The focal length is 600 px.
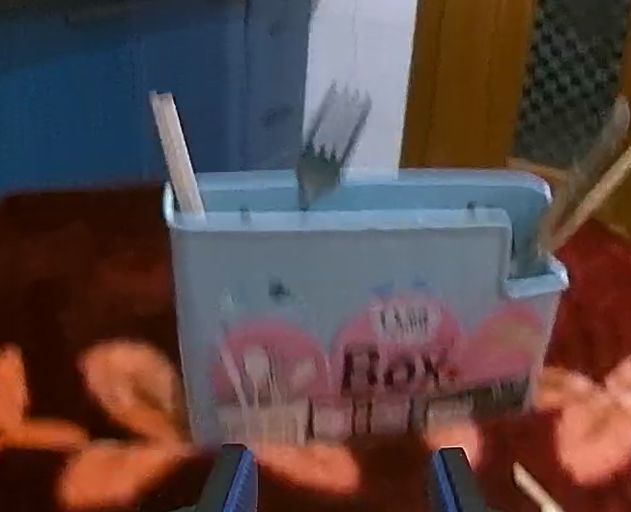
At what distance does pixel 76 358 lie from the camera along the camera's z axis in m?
0.315

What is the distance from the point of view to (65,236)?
44.4 centimetres

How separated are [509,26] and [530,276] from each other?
1317 millimetres

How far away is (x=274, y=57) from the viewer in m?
1.436

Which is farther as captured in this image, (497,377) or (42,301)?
(42,301)

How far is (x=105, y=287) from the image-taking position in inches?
15.01

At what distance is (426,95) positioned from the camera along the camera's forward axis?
1564 millimetres

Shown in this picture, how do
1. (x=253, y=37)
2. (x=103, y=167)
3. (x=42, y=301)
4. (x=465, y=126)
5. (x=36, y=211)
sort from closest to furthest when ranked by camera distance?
(x=42, y=301), (x=36, y=211), (x=103, y=167), (x=253, y=37), (x=465, y=126)

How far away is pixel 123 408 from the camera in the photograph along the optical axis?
0.301 metres

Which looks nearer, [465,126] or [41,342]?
[41,342]

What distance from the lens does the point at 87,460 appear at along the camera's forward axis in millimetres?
249

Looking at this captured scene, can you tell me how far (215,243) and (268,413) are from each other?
8.5cm

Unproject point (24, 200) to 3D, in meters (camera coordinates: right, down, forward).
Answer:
(-0.269, -0.055, 0.506)

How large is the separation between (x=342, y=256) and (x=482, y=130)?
1.426 metres

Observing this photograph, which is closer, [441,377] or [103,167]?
[441,377]

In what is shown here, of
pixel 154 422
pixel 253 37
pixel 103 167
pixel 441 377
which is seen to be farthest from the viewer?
pixel 253 37

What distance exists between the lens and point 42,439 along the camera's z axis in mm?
276

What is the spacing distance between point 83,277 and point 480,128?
1358 millimetres

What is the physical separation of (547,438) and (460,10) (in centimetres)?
139.4

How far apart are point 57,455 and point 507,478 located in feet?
0.693

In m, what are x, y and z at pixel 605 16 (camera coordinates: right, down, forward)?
(0.722, -0.625, 1.305)

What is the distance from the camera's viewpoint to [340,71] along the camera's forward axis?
5.346 ft

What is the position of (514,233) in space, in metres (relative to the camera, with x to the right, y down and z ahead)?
(0.108, -0.013, 0.312)
